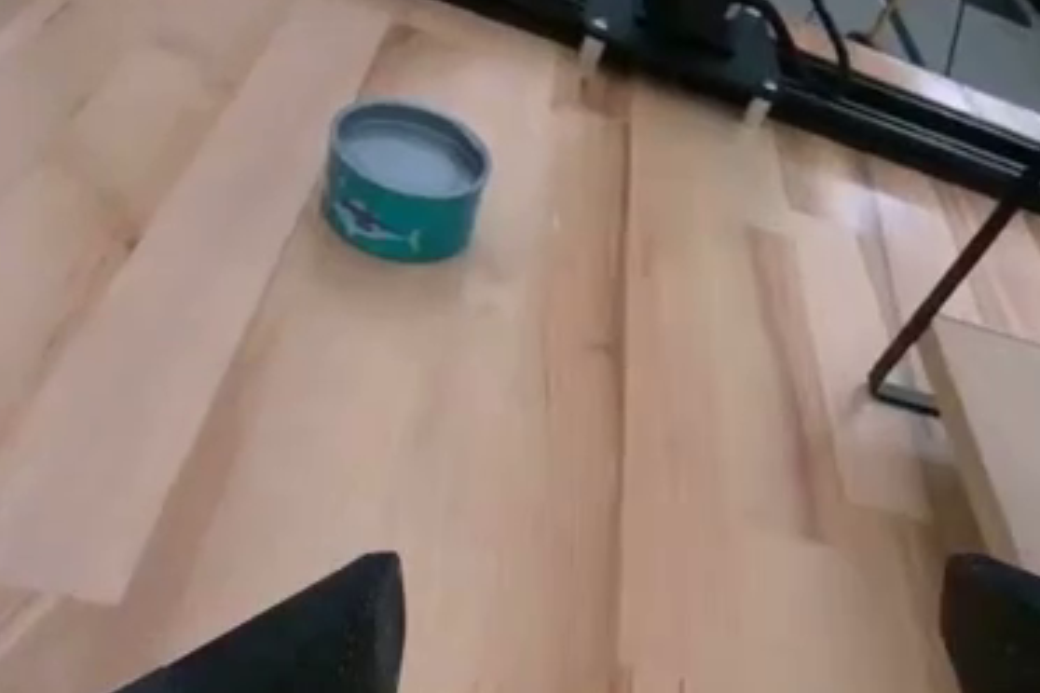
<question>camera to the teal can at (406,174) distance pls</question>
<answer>~36 centimetres</answer>
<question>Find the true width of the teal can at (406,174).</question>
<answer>~6 centimetres</answer>
